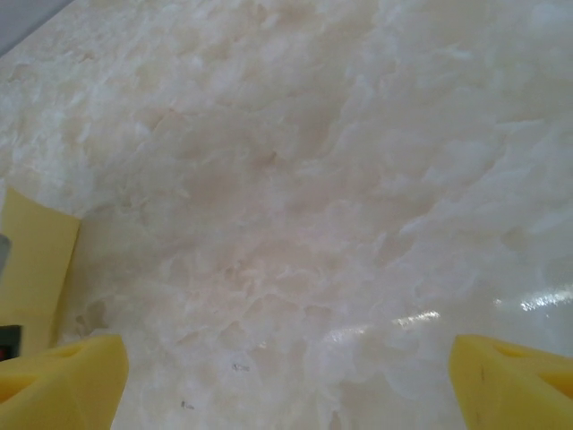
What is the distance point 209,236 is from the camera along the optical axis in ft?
0.91

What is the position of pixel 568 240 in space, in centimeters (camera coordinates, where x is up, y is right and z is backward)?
(-1.1, 14.8, -18.3)

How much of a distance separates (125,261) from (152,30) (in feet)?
0.80

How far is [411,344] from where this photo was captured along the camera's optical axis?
7.93 inches

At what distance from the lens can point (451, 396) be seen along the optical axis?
188 millimetres

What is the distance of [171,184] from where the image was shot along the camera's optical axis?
30.5 cm

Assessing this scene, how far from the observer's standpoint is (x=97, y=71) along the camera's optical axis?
1.283 ft

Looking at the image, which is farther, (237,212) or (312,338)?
(237,212)

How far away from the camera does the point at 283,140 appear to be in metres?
0.27

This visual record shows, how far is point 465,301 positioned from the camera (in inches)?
7.71

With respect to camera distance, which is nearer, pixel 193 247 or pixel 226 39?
pixel 193 247

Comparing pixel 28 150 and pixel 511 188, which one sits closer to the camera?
pixel 511 188

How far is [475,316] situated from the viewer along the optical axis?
0.630 ft

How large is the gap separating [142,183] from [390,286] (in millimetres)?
233

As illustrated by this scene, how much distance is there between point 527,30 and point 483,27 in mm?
25

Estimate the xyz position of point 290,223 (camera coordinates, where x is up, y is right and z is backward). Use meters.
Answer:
(-0.003, 0.003, -0.251)

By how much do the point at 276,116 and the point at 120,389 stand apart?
22.7 cm

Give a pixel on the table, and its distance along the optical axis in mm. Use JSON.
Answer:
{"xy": [313, 179], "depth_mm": 251}
